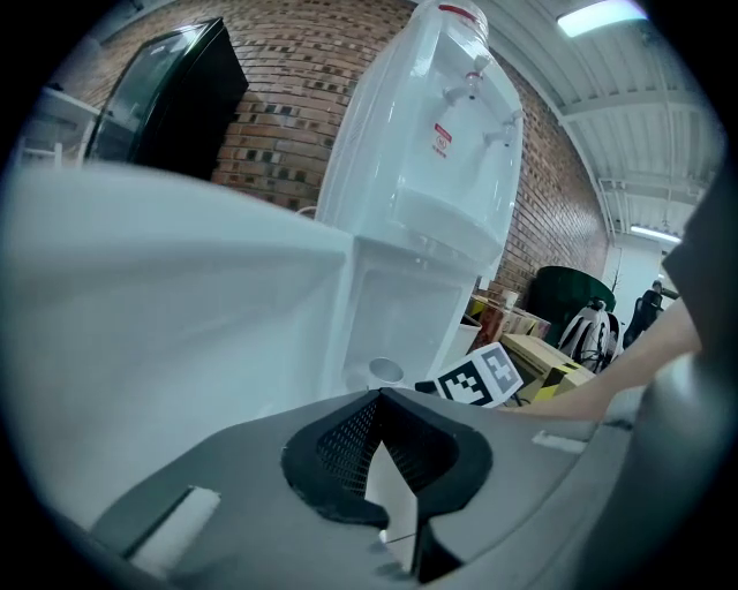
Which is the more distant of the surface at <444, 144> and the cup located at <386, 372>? The cup located at <386, 372>
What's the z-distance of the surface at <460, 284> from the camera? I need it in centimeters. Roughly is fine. Roughly 29 centimeters
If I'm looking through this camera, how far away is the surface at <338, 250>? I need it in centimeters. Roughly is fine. Roughly 13 centimeters
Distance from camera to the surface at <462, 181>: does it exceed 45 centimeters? No
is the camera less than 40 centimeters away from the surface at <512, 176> Yes
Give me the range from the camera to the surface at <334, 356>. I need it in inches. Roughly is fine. Roughly 8 inches
